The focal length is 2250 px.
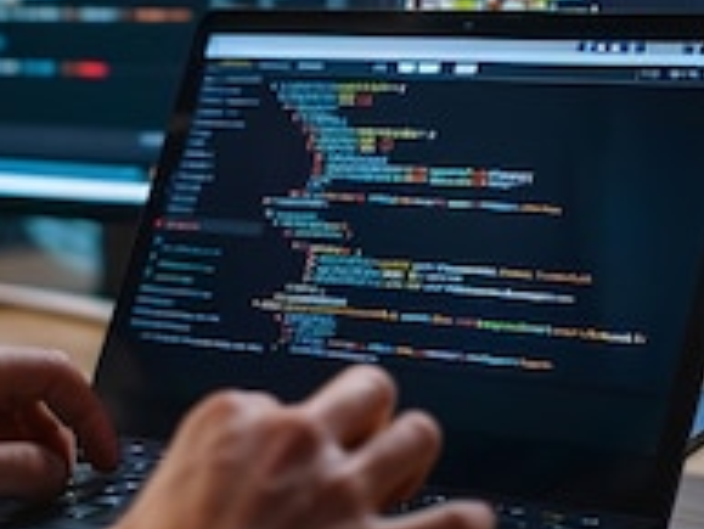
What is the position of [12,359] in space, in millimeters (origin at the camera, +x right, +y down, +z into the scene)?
(-158, 45, 1049)

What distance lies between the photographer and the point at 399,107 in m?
1.12

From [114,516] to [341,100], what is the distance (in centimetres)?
26

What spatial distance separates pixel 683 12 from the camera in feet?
3.65

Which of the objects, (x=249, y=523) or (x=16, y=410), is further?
(x=16, y=410)

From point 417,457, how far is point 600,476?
215mm

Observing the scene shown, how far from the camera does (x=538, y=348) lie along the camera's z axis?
3.45 feet

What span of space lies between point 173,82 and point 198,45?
192 millimetres

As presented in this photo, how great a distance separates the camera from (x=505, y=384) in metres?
1.05

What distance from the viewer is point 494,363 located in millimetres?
1059

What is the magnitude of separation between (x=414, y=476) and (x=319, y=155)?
33cm

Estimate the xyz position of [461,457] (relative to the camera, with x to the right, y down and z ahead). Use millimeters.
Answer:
(49, 88, 1052)

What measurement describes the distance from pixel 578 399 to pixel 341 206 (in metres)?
0.16

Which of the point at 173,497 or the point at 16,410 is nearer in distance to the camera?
the point at 173,497

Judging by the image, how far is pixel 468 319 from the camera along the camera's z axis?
3.52ft

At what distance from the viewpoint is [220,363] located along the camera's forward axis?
3.71 feet

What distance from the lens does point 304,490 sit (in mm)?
759

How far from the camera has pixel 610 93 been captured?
106 cm

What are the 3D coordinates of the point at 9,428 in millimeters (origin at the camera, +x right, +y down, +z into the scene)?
(-162, 78, 1065)

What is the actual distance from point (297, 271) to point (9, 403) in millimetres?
163
